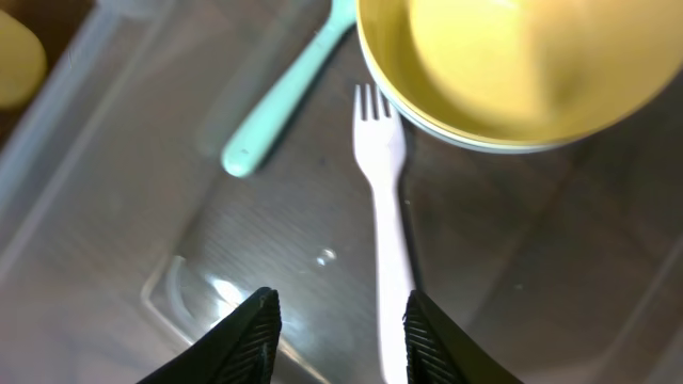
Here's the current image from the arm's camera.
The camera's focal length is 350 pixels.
With the camera as the reference point, is the yellow bowl seen at [632, 49] closer or farther than the pale green utensil seen at [248, 147]? Format: JSON
Answer: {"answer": "closer"}
To reach the pale green utensil seen at [248, 147], which way would the white fork seen at [378, 132] need to slide across the image, right or left? Format: JSON
Answer: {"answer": "left"}
Relative to the yellow bowl seen at [632, 49], how far left/right, up/down and forward/back is the white fork seen at [378, 132], using the camera's directions? Answer in cm. Roughly is fine. Use signs: + is right and up and forward. Format: JSON
Answer: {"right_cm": -9, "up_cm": -2, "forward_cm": 5}
The pale green utensil seen at [248, 147] remains still. In the picture, must the yellow bowl seen at [632, 49] travel down or up to get to it? Format: JSON
Answer: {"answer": "down"}
